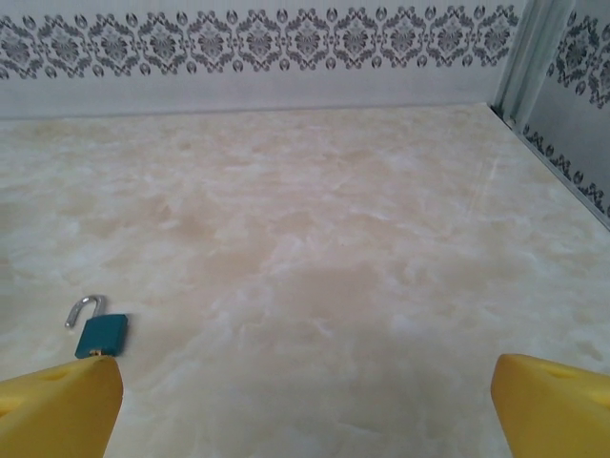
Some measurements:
> Distance of the padlock located at [100, 330] from the gripper fingertips? Answer in cm. Leave out the unit.
18.2
